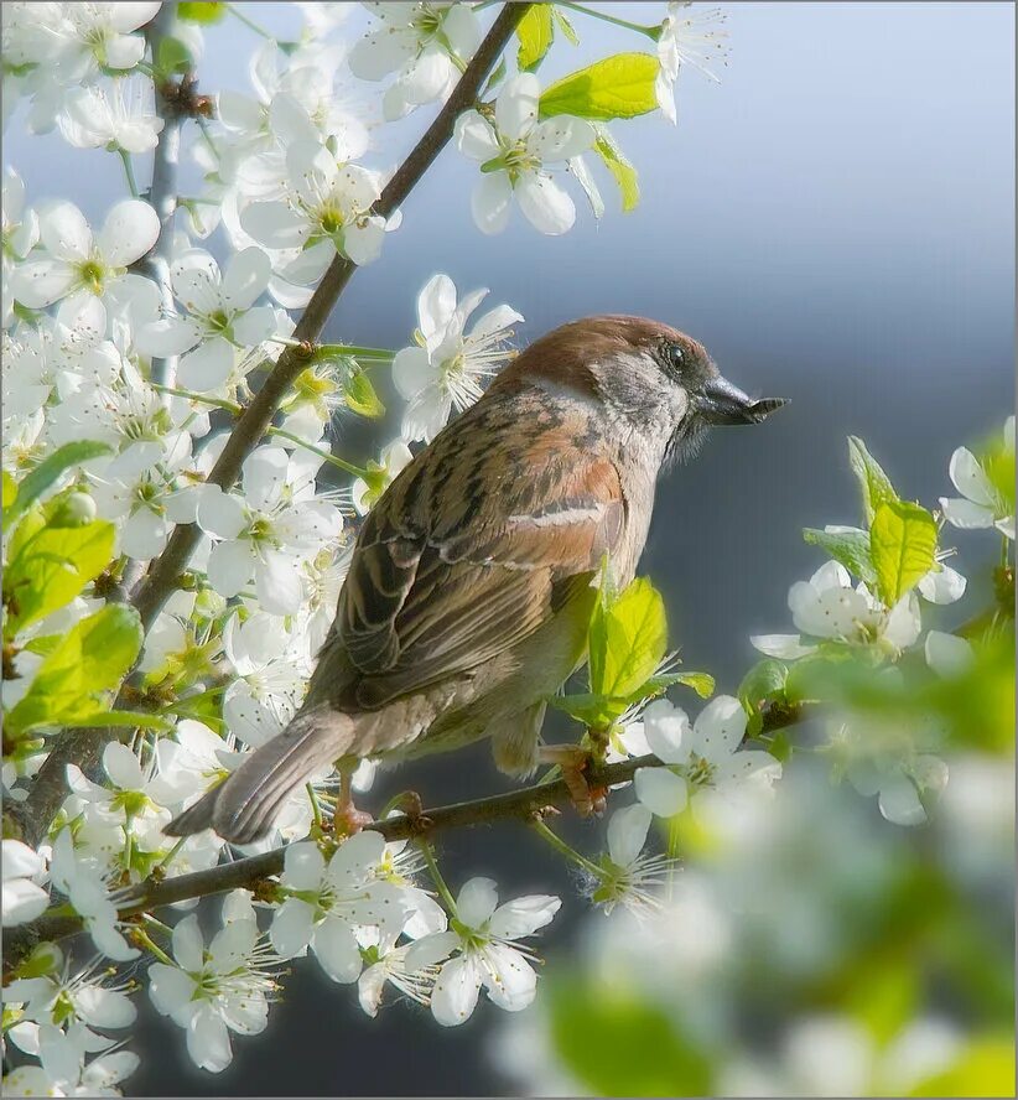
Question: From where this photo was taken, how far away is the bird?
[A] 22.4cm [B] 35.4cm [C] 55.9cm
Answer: [B] 35.4cm

